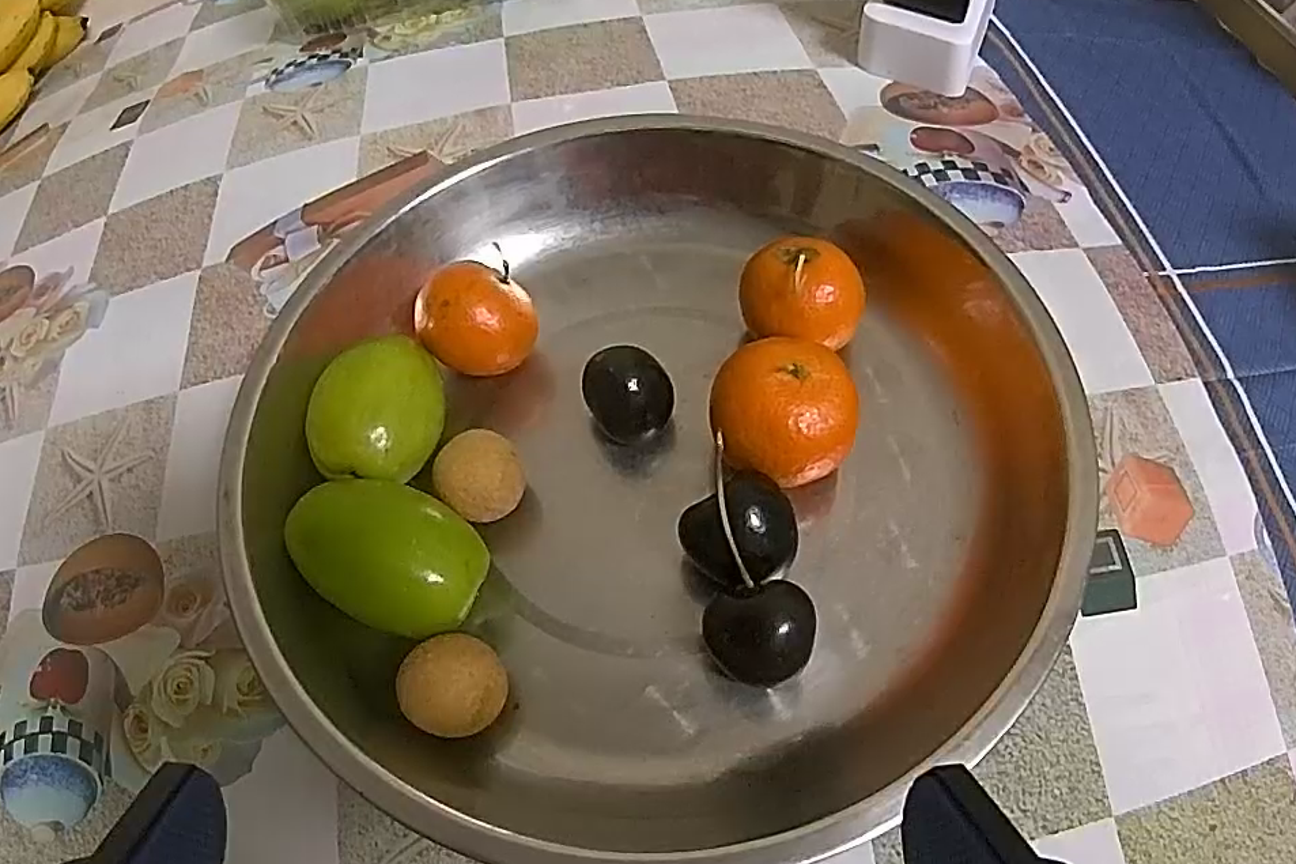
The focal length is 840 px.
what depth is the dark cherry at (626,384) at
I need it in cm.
Depth: 22.3 cm.
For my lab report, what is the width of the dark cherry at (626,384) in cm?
Around 2.3 cm, I'd say.
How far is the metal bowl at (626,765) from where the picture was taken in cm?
Somewhere near 20.0 cm.
